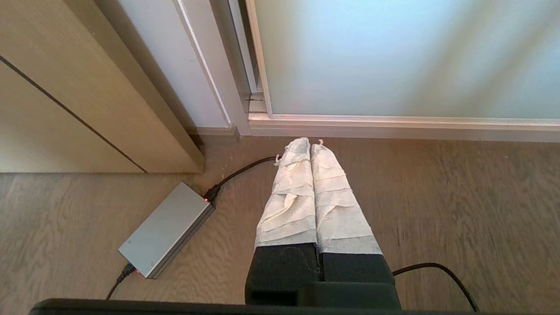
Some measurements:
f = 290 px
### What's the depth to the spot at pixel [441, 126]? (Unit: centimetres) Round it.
75 cm.

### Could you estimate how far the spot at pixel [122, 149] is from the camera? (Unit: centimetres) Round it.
63 cm.

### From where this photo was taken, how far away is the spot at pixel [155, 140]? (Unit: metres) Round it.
0.59 m.

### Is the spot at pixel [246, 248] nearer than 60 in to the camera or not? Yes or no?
Yes.

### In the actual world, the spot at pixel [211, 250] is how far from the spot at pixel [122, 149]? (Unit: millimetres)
310 mm.

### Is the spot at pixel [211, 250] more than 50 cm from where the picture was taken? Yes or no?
Yes.

